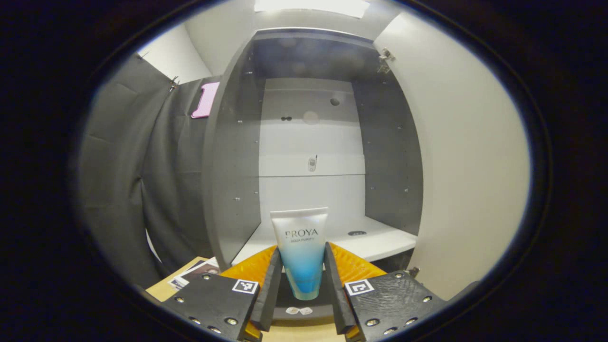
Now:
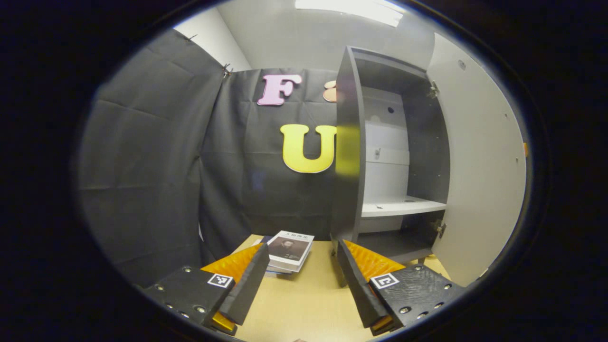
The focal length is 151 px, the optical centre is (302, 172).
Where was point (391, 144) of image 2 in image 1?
[336, 147]
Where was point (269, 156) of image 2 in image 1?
[197, 176]
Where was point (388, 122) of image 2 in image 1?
[331, 119]
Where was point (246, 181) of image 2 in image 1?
[180, 203]
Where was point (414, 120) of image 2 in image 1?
[368, 110]
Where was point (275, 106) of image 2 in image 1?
[208, 117]
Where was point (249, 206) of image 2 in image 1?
[187, 230]
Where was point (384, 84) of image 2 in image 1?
[321, 69]
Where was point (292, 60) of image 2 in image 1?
hidden
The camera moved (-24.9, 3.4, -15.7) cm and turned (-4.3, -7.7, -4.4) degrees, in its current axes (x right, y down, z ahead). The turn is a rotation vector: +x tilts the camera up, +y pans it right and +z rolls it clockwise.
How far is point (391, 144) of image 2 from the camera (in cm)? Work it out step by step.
Same point in image 1: (336, 147)
Lens distortion: too large to triangulate
Estimated depth ≈ 64.2 cm
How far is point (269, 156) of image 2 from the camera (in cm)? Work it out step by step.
Same point in image 1: (197, 176)
Lens distortion: too large to triangulate
Estimated depth ≈ 87.4 cm
